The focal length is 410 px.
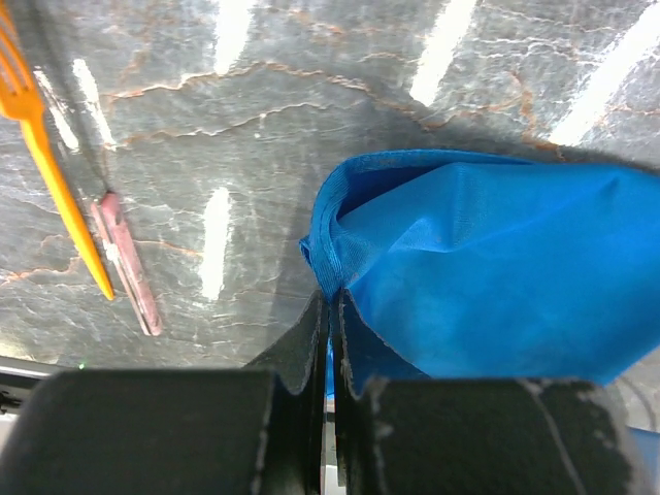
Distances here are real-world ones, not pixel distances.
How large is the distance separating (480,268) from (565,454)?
0.603ft

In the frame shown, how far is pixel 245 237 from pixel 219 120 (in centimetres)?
6.7

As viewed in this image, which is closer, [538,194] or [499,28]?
[499,28]

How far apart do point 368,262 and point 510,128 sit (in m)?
0.08

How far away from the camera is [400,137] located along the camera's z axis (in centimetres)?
16.7

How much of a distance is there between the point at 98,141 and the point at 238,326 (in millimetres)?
146

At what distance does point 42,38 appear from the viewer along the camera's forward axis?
0.15m

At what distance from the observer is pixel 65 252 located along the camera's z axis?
0.23m

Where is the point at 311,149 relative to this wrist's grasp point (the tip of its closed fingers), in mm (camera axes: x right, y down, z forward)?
(-9, -61, 24)

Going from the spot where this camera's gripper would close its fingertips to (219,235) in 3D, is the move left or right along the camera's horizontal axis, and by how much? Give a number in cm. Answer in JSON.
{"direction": "left", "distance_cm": 6.0}

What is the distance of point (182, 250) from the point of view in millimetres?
223

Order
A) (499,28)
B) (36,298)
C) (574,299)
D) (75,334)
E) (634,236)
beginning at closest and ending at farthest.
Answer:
(499,28) → (634,236) → (574,299) → (36,298) → (75,334)

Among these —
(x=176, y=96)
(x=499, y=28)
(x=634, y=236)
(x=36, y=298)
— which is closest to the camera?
(x=499, y=28)

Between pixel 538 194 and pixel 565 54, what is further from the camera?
pixel 538 194

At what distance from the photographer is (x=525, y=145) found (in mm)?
167

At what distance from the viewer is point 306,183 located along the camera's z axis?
18.6cm

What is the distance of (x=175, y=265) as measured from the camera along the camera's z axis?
0.23 m

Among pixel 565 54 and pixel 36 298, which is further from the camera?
pixel 36 298

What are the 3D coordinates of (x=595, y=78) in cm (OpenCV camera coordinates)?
(9.4, -6.2, 14.5)

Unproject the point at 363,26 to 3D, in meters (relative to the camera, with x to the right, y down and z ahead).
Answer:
(0.009, -0.076, 0.137)

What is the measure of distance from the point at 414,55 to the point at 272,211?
96 mm

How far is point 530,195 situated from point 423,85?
65mm

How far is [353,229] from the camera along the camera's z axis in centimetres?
15.5

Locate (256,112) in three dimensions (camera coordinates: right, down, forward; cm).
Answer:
(-3.2, -5.5, 16.2)

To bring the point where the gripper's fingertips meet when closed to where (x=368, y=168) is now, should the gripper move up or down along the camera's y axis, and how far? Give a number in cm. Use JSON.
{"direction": "up", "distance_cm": 5.1}

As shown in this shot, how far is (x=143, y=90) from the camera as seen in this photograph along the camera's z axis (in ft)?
0.52

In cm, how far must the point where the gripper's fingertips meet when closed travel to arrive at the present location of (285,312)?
11.8
